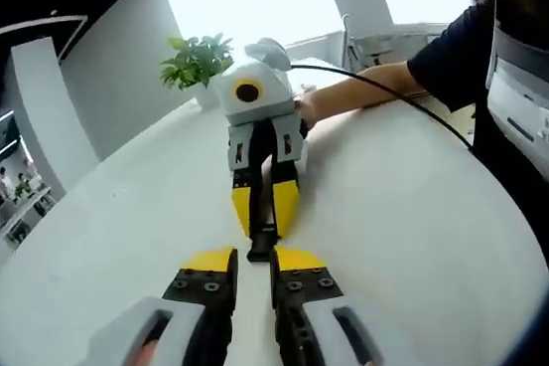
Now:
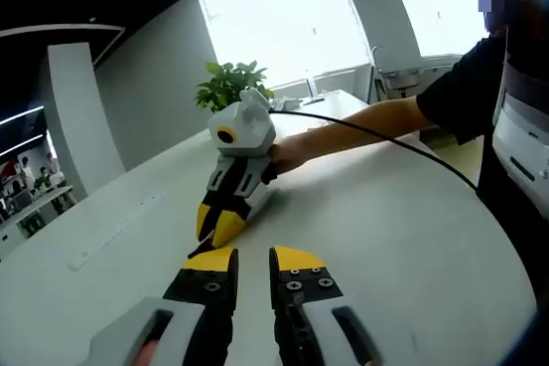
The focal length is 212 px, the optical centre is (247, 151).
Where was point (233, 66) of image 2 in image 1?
[198, 39]
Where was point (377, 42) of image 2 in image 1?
[348, 9]
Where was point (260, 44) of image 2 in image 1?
[226, 17]
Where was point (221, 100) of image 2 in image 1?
[188, 76]
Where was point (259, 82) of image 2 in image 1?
[227, 53]
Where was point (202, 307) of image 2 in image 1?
on the gripper
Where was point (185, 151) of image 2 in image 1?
[156, 134]
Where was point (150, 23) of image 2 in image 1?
[112, 8]
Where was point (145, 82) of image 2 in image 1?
[111, 68]
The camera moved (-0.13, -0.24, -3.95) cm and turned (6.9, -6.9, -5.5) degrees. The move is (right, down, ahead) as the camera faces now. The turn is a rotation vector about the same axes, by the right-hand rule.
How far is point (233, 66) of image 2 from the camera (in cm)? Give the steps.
In image 1: (198, 39)
Lens distortion: too large to triangulate
Depth: about 98.2 cm
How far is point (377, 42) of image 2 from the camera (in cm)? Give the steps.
In image 1: (348, 9)
Lens distortion: too large to triangulate
Depth: about 166.6 cm
